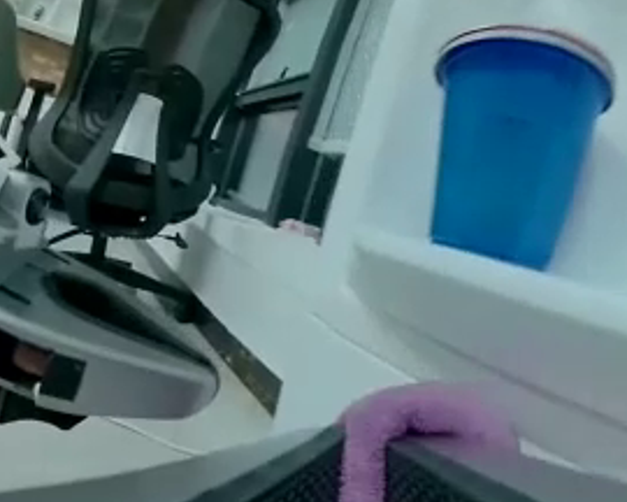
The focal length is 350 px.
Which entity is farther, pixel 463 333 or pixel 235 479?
pixel 463 333

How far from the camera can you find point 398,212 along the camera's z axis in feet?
0.639

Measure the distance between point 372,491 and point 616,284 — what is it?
0.394 ft

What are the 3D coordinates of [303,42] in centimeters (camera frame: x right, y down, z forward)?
(-7.8, -107.3, 166.9)

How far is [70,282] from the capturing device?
15.9 cm

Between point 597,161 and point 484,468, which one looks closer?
point 484,468

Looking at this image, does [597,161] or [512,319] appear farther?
[597,161]

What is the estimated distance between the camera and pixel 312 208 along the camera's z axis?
146.0 centimetres

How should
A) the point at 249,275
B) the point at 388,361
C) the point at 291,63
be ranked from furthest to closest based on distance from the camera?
1. the point at 291,63
2. the point at 249,275
3. the point at 388,361

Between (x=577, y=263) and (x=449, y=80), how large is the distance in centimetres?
9.3

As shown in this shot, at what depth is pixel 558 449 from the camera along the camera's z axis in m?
0.091

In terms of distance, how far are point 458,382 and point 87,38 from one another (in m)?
1.002

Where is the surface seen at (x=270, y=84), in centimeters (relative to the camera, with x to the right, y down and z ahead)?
(-24.3, -87.4, 176.4)

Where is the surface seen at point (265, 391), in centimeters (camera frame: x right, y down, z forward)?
(-11.7, 32.9, 79.9)

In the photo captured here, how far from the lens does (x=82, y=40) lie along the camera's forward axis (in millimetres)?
702

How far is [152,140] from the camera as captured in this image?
0.819 metres

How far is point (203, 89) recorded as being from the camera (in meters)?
0.910

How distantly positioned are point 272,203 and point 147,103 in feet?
2.294

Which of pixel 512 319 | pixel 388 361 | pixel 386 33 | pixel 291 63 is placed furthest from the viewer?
pixel 291 63

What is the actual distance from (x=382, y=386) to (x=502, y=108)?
127mm

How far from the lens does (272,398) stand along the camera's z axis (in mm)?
774

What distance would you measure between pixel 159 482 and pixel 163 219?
2.952 ft

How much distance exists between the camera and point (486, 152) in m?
0.102
